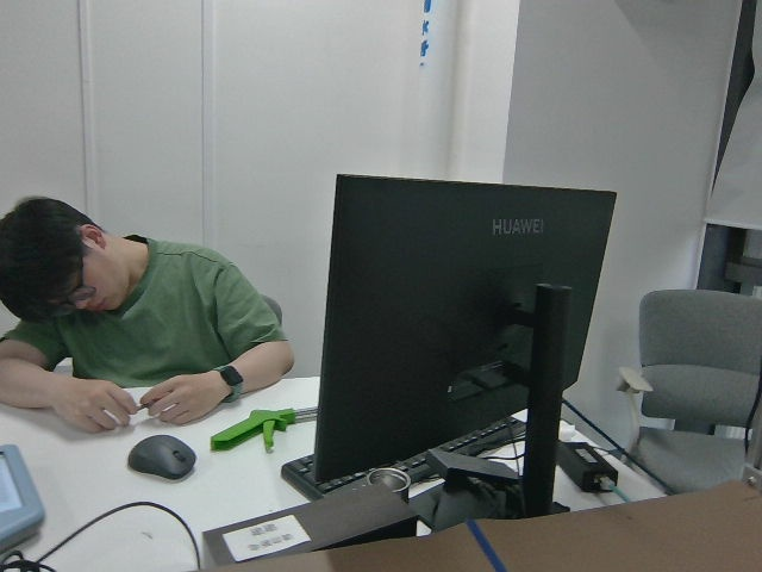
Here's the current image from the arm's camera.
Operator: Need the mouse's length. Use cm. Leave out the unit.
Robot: 9.3
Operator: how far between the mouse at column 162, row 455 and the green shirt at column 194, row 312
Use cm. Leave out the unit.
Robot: 46.2
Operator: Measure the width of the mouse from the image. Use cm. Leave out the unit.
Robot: 6.0
